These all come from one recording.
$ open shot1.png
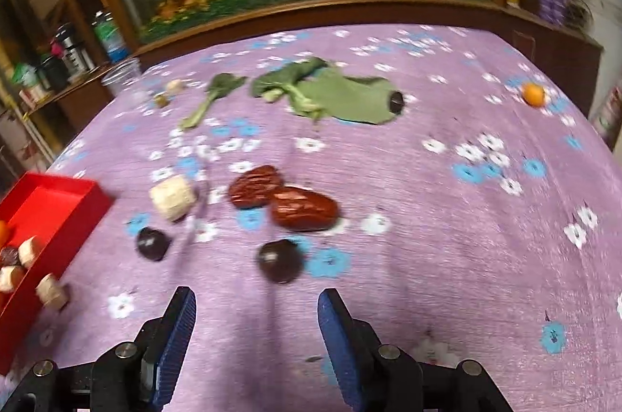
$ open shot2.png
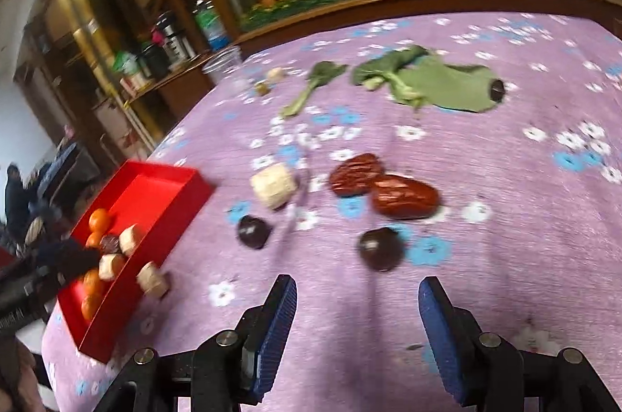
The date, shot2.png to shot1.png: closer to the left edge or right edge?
Left edge
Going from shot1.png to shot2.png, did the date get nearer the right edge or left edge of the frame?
Right edge
